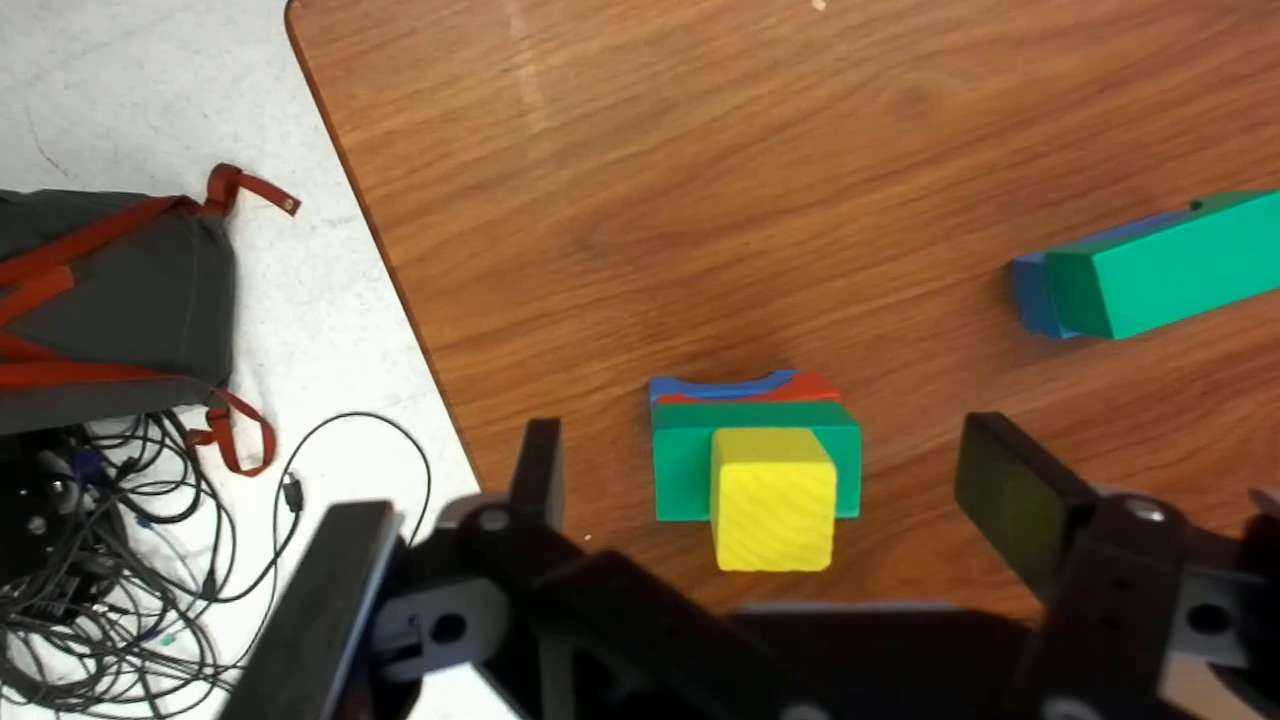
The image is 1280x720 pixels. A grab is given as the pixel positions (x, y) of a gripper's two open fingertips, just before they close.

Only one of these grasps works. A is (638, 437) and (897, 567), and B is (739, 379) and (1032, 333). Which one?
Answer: A

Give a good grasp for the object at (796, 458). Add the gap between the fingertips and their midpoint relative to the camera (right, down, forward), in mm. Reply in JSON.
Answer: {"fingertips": [[641, 498], [919, 456]], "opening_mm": 80, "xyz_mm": [40, 33, 211]}

